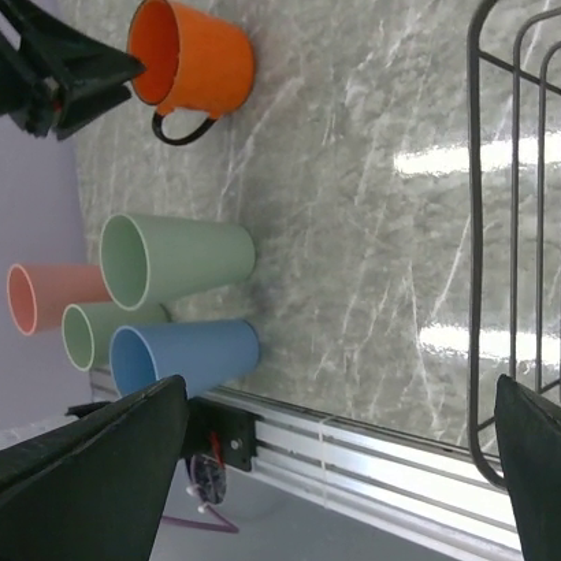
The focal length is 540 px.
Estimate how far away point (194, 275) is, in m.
0.49
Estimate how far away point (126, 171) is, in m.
0.69
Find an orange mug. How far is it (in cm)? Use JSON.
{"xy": [199, 59], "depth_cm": 46.2}
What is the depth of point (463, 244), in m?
0.40
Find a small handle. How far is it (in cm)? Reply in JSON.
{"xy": [201, 130], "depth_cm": 54.6}
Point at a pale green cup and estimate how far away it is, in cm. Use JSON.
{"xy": [156, 257], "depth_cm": 45.4}
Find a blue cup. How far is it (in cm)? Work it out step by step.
Pixel: (211, 353)
Edges: (110, 363), (259, 355)
Size in the image = sqrt((259 - 110)^2 + (363 - 355)^2) = 149 px
Actual size: about 14.5 cm
Depth = focal length * actual size / size in the image = 540 * 14.5 / 149 = 52.6 cm
